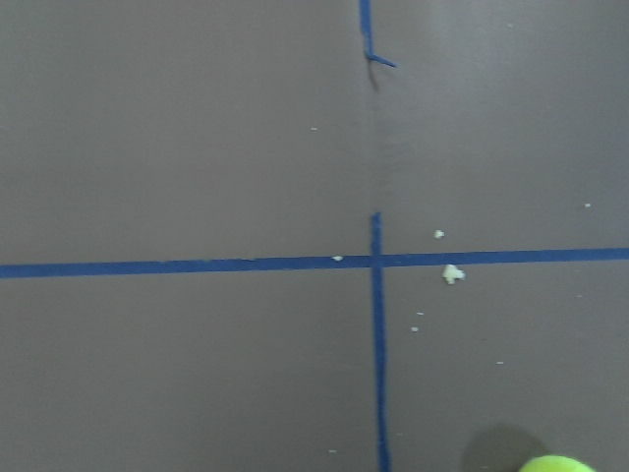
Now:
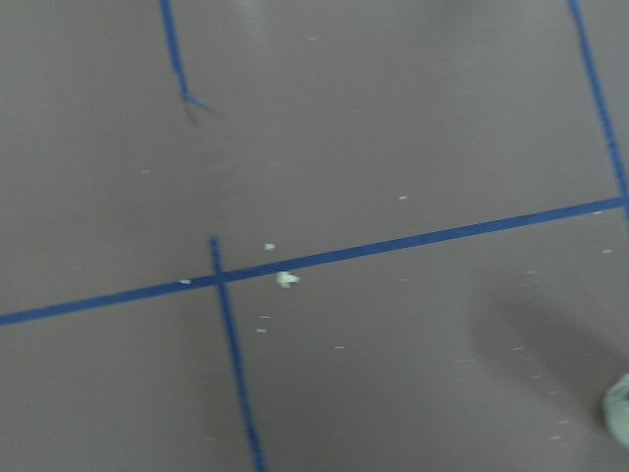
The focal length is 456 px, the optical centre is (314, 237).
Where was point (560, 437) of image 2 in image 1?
out of view
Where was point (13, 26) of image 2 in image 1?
out of view
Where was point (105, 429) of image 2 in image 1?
out of view
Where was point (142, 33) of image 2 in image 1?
out of view
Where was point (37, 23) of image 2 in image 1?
out of view
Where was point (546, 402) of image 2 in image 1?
out of view
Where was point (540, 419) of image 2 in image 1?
out of view
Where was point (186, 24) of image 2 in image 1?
out of view
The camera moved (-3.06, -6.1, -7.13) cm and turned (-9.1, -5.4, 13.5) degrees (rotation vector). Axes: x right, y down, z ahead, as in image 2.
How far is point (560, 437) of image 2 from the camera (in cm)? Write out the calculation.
Match in image 1: out of view, so can't triangulate
Estimated depth ≈ 42.5 cm
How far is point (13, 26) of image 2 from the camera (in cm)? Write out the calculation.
Match in image 1: out of view, so can't triangulate
Estimated depth ≈ 43.5 cm
